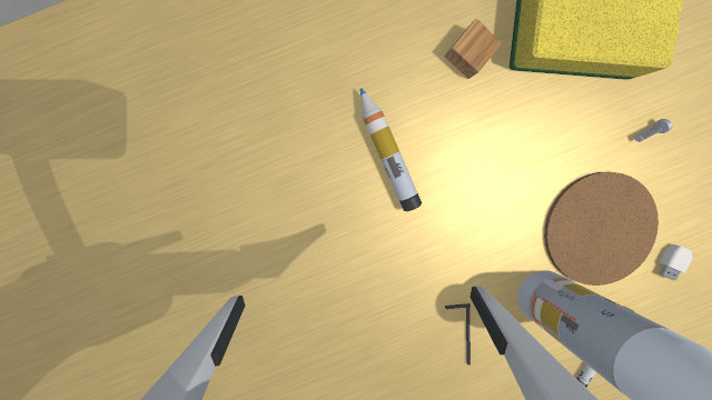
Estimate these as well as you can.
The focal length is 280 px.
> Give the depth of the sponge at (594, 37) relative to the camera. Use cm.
19.8 centimeters
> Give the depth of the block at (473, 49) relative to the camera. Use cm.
20.7 centimeters
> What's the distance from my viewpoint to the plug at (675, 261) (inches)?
9.7 inches
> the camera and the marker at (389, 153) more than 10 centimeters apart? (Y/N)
Y
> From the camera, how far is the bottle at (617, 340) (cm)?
16.6 centimeters
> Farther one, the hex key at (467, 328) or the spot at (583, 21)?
The hex key at (467, 328)
